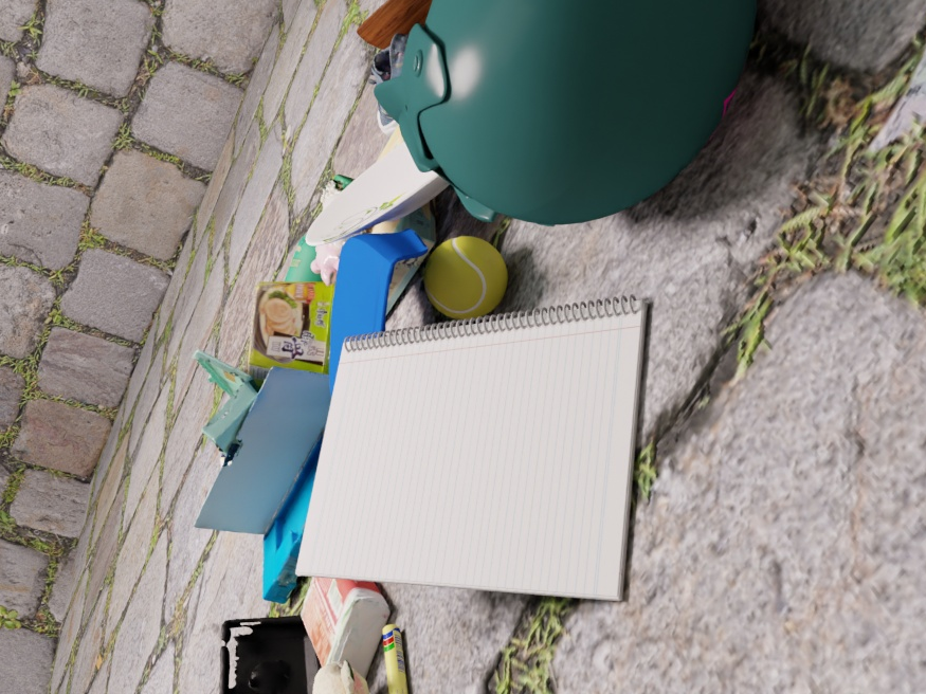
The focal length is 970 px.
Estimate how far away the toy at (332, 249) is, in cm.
102.9
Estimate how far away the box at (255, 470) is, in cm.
96.8
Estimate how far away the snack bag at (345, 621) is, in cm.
81.7
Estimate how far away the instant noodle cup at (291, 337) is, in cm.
106.7
